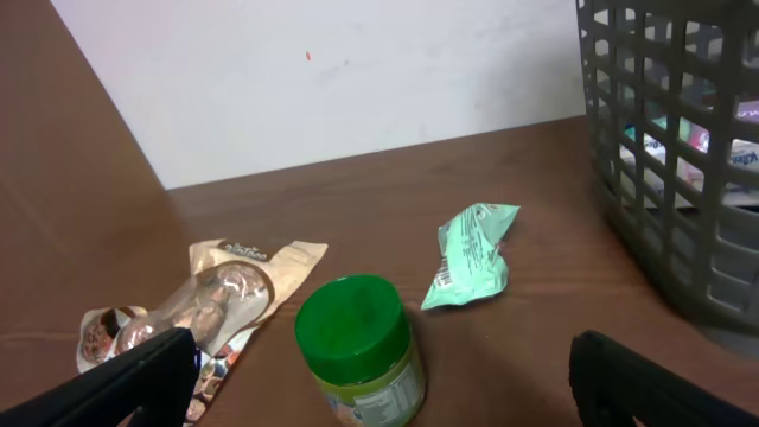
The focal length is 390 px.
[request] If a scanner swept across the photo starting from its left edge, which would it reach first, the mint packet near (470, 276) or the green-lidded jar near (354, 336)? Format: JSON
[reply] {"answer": "the green-lidded jar"}
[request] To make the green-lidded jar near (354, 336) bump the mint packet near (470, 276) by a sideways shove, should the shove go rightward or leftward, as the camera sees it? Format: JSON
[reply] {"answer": "rightward"}
